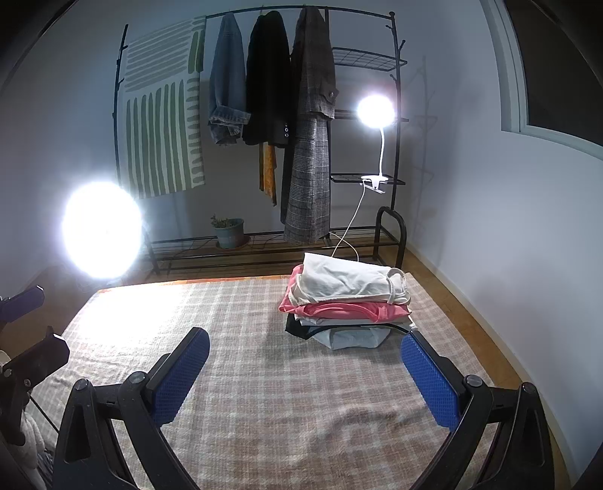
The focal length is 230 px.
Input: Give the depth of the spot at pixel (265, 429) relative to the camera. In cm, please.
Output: 29.3 cm.
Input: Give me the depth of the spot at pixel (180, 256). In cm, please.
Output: 103.3 cm.
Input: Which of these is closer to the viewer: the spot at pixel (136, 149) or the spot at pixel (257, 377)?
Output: The spot at pixel (257, 377).
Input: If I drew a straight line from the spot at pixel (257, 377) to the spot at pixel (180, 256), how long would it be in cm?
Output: 86.8 cm.
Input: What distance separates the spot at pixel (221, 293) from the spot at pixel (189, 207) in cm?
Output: 112.4 cm.
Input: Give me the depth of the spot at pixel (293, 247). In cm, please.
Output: 107.9 cm.
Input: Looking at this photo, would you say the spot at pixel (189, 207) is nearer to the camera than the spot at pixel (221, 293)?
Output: No.
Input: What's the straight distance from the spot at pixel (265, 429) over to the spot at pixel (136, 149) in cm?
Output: 118.6 cm.
